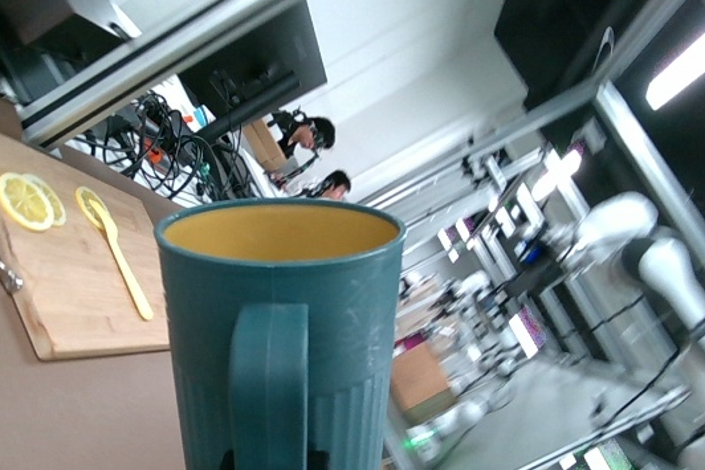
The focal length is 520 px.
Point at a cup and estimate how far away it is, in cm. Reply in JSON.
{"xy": [281, 287], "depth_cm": 13.1}
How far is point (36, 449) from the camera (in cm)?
35.8
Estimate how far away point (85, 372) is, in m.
0.455
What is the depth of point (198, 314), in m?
0.137
